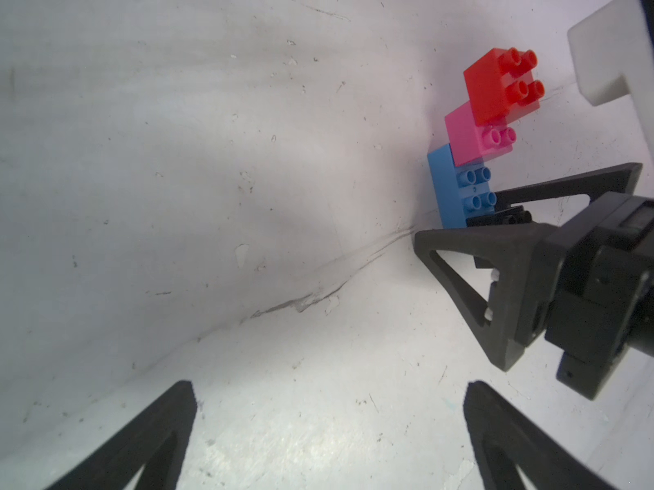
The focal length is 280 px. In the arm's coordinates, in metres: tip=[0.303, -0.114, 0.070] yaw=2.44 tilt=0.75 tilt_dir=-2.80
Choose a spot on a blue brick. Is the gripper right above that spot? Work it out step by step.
Blue brick: pixel (446, 186)
Going straight down, the gripper lands at: (291, 361)
Gap right in the image ≈ 0.102 m
Gap up in the image ≈ 0.098 m
Image right, in the arm's axes = (cos(yaw), sin(yaw)) = (cos(2.44), sin(2.44)) = (-0.764, 0.645)
Image up, in the arm's axes = (-sin(yaw), cos(yaw)) = (-0.645, -0.764)
Move = gap right × image right + gap up × image up = 0.102 × (-0.764, 0.645) + 0.098 × (-0.645, -0.764) = (-0.141, -0.009) m
Target = tip + move = (0.303, -0.114) + (-0.141, -0.009) = (0.162, -0.123) m
Length of the move = √((-0.141)² + (-0.009)²) = 0.141 m
Lined up (within 0.02 m)? 0.141 ≥ 0.02, so no
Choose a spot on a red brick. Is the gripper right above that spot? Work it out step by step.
Red brick: pixel (484, 89)
Going straight down, the gripper lands at: (291, 361)
Gap right in the image ≈ 0.096 m
Gap up in the image ≈ 0.140 m
Image right, in the arm's axes = (cos(yaw), sin(yaw)) = (cos(2.44), sin(2.44)) = (-0.764, 0.645)
Image up, in the arm's axes = (-sin(yaw), cos(yaw)) = (-0.645, -0.764)
Move = gap right × image right + gap up × image up = 0.096 × (-0.764, 0.645) + 0.140 × (-0.645, -0.764) = (-0.164, -0.045) m
Target = tip + move = (0.303, -0.114) + (-0.164, -0.045) = (0.139, -0.159) m
Length of the move = √((-0.164)² + (-0.045)²) = 0.170 m
Lined up (within 0.02 m)? 0.170 ≥ 0.02, so no
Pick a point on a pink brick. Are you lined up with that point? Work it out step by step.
Pink brick: pixel (464, 135)
Going straight down, the gripper lands at: (291, 361)
Gap right in the image ≈ 0.098 m
Gap up in the image ≈ 0.122 m
Image right, in the arm's axes = (cos(yaw), sin(yaw)) = (cos(2.44), sin(2.44)) = (-0.764, 0.645)
Image up, in the arm's axes = (-sin(yaw), cos(yaw)) = (-0.645, -0.764)
Move = gap right × image right + gap up × image up = 0.098 × (-0.764, 0.645) + 0.122 × (-0.645, -0.764) = (-0.154, -0.030) m
Target = tip + move = (0.303, -0.114) + (-0.154, -0.030) = (0.149, -0.144) m
Length of the move = √((-0.154)² + (-0.030)²) = 0.157 m
Lined up (within 0.02 m)? 0.157 ≥ 0.02, so no
